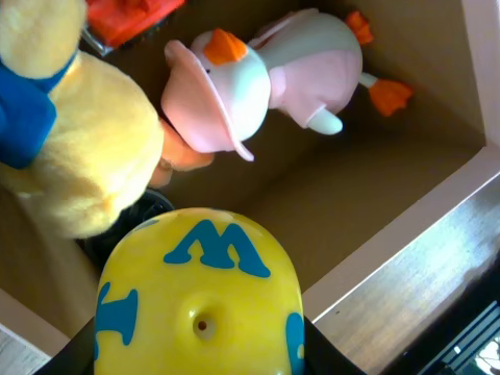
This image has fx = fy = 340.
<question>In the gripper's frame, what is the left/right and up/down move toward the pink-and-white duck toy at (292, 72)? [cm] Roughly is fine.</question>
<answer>Shift 4 centimeters to the right and 5 centimeters up.</answer>
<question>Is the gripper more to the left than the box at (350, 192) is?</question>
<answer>Yes.</answer>
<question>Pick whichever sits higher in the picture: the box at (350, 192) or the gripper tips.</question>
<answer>In the picture, the box at (350, 192) appears higher than the gripper tips.</answer>
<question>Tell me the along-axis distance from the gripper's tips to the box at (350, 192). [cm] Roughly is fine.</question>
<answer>Looks like 9 centimeters.</answer>
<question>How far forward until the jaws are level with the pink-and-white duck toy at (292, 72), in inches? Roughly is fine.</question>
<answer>4 inches or so.</answer>
